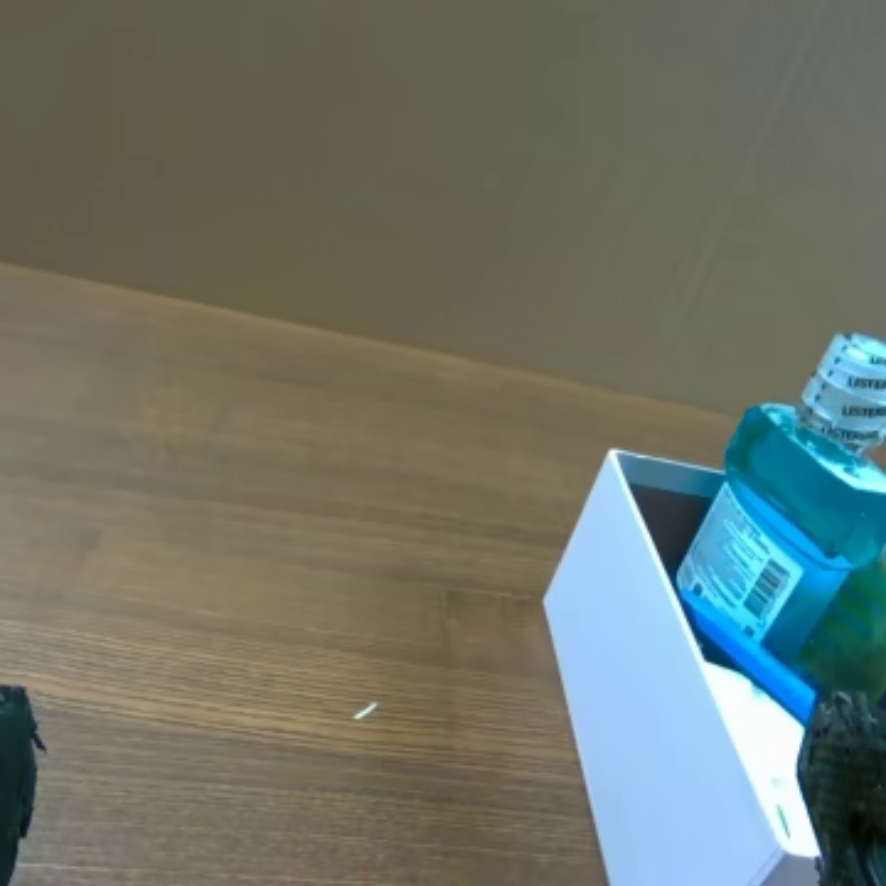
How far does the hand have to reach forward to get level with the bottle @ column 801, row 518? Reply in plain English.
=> The approach-axis offset between the TCP and the bottle @ column 801, row 518 is 19.0 centimeters.
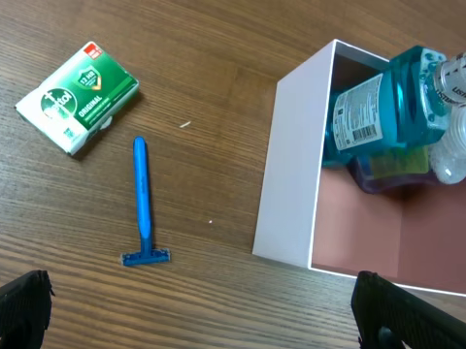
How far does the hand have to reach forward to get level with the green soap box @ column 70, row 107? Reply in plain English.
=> The approach-axis offset between the TCP and the green soap box @ column 70, row 107 is 18.2 centimeters.
